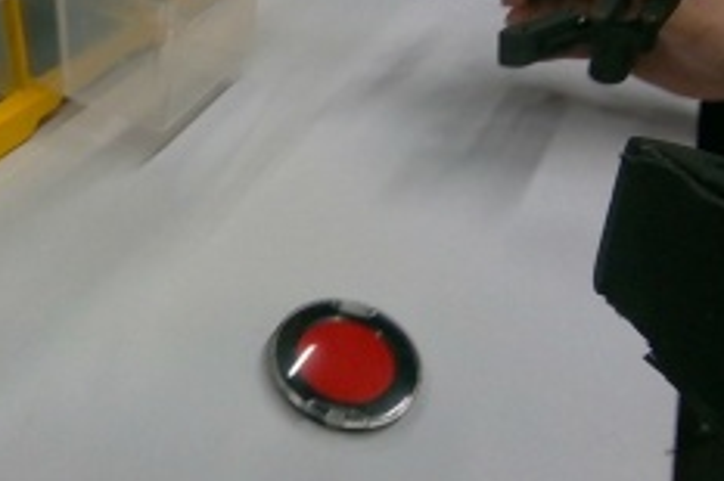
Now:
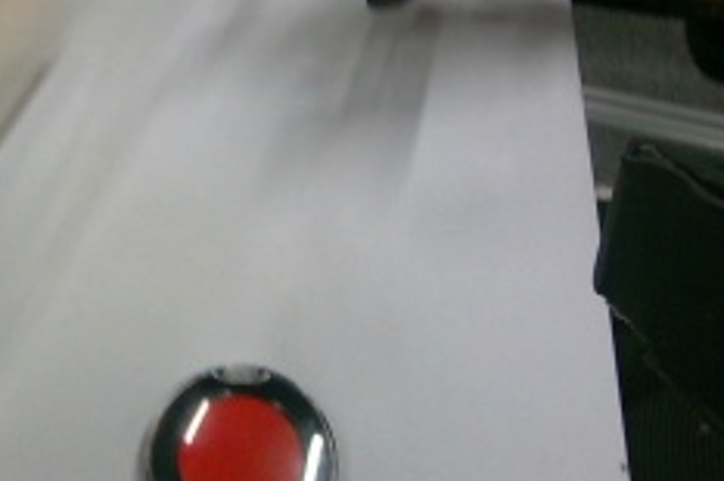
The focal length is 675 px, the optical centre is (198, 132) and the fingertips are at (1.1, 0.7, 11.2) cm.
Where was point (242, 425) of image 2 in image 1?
[348, 342]
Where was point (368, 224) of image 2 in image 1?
[473, 236]
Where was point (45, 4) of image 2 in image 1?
[240, 35]
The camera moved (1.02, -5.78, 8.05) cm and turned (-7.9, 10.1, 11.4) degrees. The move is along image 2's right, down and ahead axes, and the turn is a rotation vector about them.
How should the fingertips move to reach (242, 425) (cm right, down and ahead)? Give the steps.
Match in image 1: (348, 342)
Lens distortion: small
With the camera's turn undone = (348, 342) rotated by (7.9, -10.1, -11.4) degrees = (252, 220)
Parallax in y = 220 - 425 = -205 px
Pixels from centre = 220 - 132 = 88 px
Depth = (focal length · move down - pixels from centre · move ahead) / parallax = (675 · (-5.78) - 88 · 8.05) / (-205) = (-3901.5 - 708.4) / (-205) = -4609.9 / (-205) = 22.5 cm
Right of the camera = (x - centre x) · depth / focal length = (242 - 198) · 22.5 / 675 = 1.5 cm
Down from the camera = (y - centre y) · depth / focal length = (425 - 132) · 22.5 / 675 = 9.8 cm
Offset = (right, down, depth) - fingertips = (1.5, 9.8, 22.5) - (1.1, 0.7, 11.2) = (0.4, 9.1, 11.3) cm
Between the fingers? no
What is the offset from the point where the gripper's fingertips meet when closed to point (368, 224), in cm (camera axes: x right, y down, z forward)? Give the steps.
Match in image 1: (473, 236)
Lens distortion: small
With the camera's turn undone = (473, 236) rotated by (7.9, -10.1, -11.4) degrees = (347, 98)
Parallax in y = 98 - 224 = -126 px
Pixels from centre = 98 - 132 = -34 px
Depth = (focal length · move down - pixels from centre · move ahead) / parallax = (675 · (-5.78) - (-34) · 8.05) / (-126) = (-3901.5 - (-273.7)) / (-126) = -3627.8 / (-126) = 28.8 cm
Right of the camera = (x - centre x) · depth / focal length = (368 - 198) · 28.8 / 675 = 7.3 cm
Down from the camera = (y - centre y) · depth / focal length = (224 - 132) · 28.8 / 675 = 3.9 cm
Offset = (right, down, depth) - fingertips = (7.3, 3.9, 28.8) - (1.1, 0.7, 11.2) = (6.2, 3.2, 17.6) cm
Between the fingers? no
